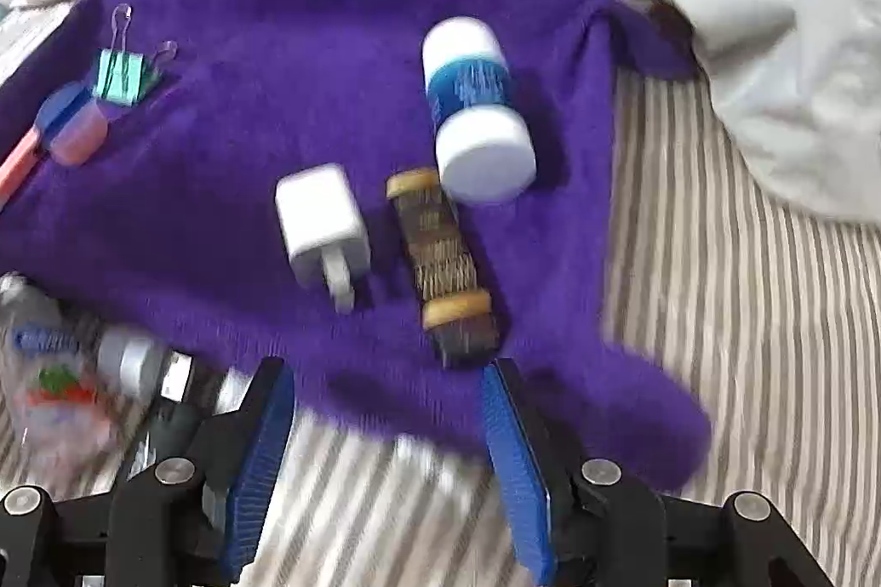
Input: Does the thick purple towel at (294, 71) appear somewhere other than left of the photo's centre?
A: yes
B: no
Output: B
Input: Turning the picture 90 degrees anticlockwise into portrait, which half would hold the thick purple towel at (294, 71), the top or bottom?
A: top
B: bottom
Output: B
